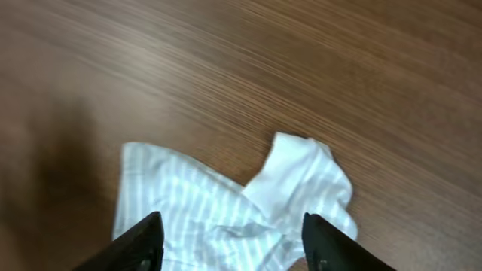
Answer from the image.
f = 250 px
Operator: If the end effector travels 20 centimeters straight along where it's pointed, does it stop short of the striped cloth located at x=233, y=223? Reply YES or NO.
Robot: NO
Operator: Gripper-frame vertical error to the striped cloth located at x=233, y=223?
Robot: 8.6 centimeters down
